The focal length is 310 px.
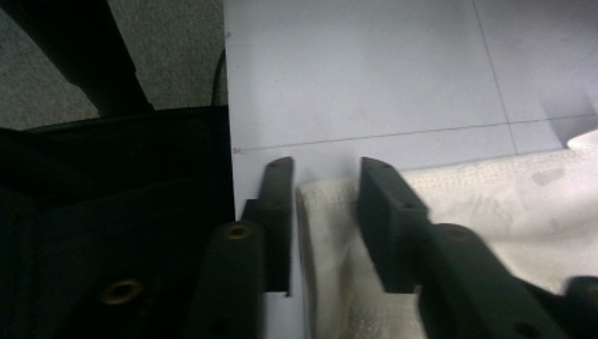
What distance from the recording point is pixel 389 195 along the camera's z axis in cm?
7.7

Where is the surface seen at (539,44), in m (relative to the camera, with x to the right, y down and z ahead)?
(0.101, -0.052, 0.127)

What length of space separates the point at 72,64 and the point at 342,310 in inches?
11.55

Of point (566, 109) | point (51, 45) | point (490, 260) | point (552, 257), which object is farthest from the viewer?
point (51, 45)

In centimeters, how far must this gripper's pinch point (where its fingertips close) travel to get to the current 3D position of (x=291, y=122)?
2.8

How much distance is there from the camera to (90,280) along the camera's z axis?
11.7 centimetres

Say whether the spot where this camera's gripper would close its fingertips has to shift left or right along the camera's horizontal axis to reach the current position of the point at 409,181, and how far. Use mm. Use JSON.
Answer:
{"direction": "right", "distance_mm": 32}

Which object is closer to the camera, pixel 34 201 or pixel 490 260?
pixel 490 260

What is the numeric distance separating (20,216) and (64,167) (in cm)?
3.1

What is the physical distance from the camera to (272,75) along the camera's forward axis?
4.83 inches

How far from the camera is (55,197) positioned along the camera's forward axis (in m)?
0.127

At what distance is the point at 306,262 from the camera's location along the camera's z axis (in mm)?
105

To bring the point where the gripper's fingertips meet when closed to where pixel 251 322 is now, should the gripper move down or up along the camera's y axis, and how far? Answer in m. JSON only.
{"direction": "down", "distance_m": 0.016}

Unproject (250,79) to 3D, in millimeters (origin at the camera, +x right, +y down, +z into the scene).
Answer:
(-19, -36, 122)

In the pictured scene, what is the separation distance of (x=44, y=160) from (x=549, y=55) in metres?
0.227

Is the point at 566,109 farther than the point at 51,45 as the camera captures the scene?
No

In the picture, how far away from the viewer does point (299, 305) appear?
4.01 inches

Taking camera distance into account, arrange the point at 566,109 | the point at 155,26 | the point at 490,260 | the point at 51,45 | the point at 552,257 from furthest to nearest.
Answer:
the point at 155,26 > the point at 51,45 > the point at 566,109 > the point at 552,257 > the point at 490,260

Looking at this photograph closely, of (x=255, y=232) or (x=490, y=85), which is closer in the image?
(x=255, y=232)

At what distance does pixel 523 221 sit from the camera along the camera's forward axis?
0.108m

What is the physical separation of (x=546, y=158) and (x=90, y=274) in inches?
7.04

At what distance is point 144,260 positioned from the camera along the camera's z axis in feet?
0.400

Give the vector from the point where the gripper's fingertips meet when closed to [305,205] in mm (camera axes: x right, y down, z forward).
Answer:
(-6, 6, -3)

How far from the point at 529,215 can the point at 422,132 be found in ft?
0.155

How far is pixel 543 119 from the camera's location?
120 mm

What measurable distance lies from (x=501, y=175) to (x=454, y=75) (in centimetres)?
4.3

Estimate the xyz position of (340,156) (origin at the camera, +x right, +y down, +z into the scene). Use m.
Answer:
(0.016, -0.005, 0.116)
